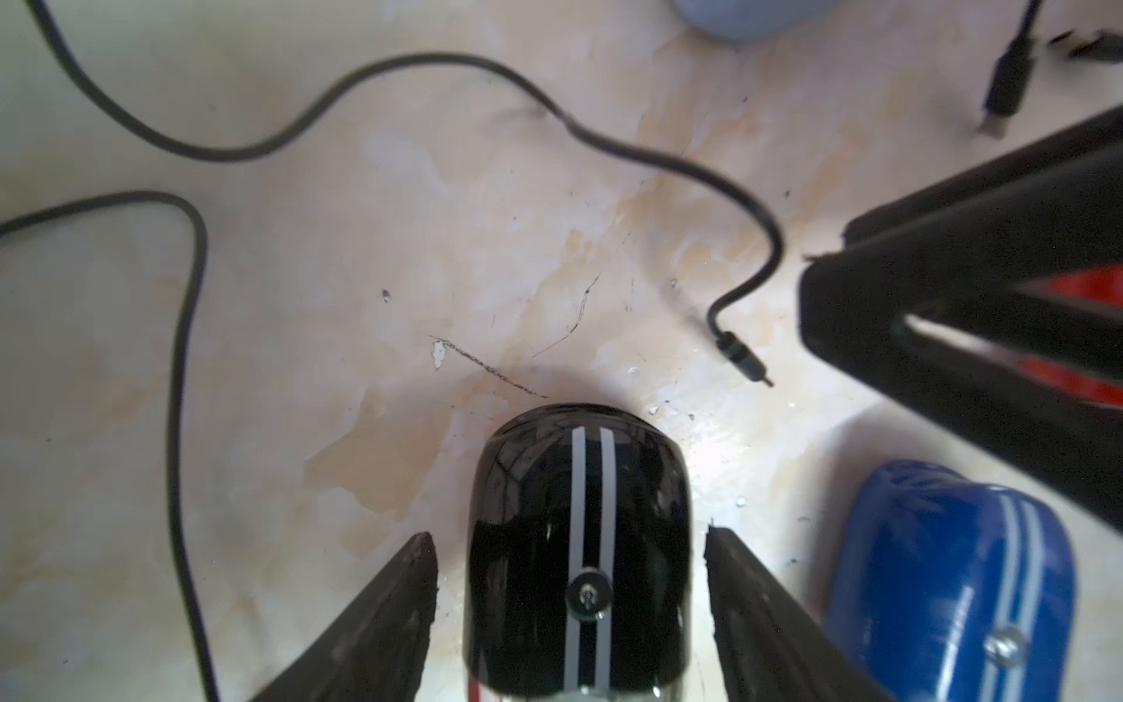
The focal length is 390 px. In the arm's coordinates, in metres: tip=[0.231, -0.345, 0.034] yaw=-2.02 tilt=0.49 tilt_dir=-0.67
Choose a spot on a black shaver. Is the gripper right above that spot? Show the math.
Black shaver: at (578, 566)
Going straight down, the gripper lands at: (565, 560)
Gap right in the image ≈ 0.001 m
Gap up in the image ≈ 0.004 m
Image right, in the arm's axes = (cos(yaw), sin(yaw)) = (cos(-2.02), sin(-2.02)) = (-0.434, -0.901)
Image up, in the arm's axes = (-sin(yaw), cos(yaw)) = (0.901, -0.434)
Move = gap right × image right + gap up × image up = 0.001 × (-0.434, -0.901) + 0.004 × (0.901, -0.434) = (0.003, -0.003) m
Target = tip + move = (0.231, -0.345) + (0.003, -0.003) = (0.234, -0.348) m
Length of the move = √(0.003² + (-0.003)²) = 0.004 m
Lined up (within 0.02 m)? 0.004 < 0.02, so yes
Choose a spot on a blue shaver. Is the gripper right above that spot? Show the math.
Blue shaver: at (948, 584)
Going straight down, the gripper lands at: (565, 560)
Gap right in the image ≈ 0.096 m
Gap up in the image ≈ -0.008 m
Image right, in the arm's axes = (cos(yaw), sin(yaw)) = (cos(-2.02), sin(-2.02)) = (-0.434, -0.901)
Image up, in the arm's axes = (-sin(yaw), cos(yaw)) = (0.901, -0.434)
Move = gap right × image right + gap up × image up = 0.096 × (-0.434, -0.901) + (-0.008) × (0.901, -0.434) = (-0.049, -0.083) m
Target = tip + move = (0.231, -0.345) + (-0.049, -0.083) = (0.182, -0.428) m
Length of the move = √((-0.049)² + (-0.083)²) = 0.096 m
Lined up (within 0.02 m)? 0.096 ≥ 0.02, so no
